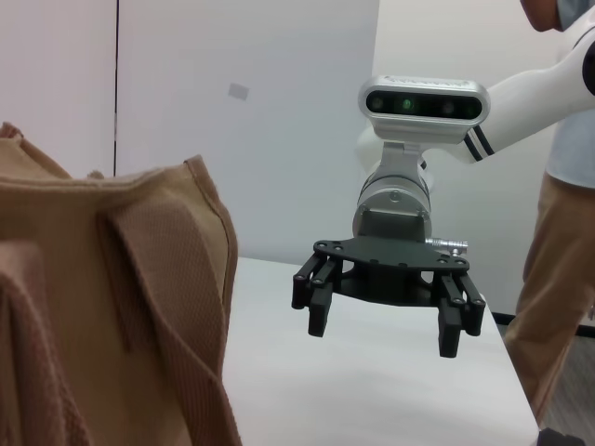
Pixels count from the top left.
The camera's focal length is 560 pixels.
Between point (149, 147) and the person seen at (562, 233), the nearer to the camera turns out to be point (149, 147).
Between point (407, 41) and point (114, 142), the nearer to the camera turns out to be point (114, 142).
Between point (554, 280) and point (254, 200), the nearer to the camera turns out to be point (254, 200).
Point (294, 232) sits ninety-four centimetres from the camera.
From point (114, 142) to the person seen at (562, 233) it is eighty-seven centimetres.
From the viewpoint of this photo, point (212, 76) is eighty-nine centimetres away.
